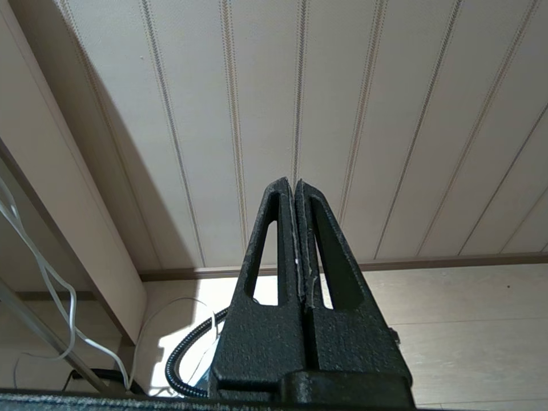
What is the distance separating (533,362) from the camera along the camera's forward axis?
82.5 cm

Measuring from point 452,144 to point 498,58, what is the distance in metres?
0.169

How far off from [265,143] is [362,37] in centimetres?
24.8

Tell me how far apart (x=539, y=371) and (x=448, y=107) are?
62.3 centimetres

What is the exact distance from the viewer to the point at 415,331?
0.880 metres

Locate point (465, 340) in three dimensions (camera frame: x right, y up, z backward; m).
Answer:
(0.446, -0.316, -0.864)

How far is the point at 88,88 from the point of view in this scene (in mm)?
600

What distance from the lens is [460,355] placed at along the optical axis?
840mm

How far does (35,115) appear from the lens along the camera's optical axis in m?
0.541

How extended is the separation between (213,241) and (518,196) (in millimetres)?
705

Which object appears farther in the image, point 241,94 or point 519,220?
point 519,220

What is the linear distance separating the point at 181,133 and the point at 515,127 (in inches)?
24.26

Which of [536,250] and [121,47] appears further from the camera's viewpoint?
[536,250]

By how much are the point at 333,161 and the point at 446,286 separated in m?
0.490

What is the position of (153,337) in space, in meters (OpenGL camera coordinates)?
(-0.300, -0.326, -0.886)

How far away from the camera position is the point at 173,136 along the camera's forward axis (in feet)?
2.233

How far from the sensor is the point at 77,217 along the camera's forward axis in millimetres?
646

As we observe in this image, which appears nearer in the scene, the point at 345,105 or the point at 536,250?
the point at 345,105

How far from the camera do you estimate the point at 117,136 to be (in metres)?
0.676

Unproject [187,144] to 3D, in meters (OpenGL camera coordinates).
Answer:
(-0.167, 0.117, -0.693)

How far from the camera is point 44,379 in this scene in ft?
2.678
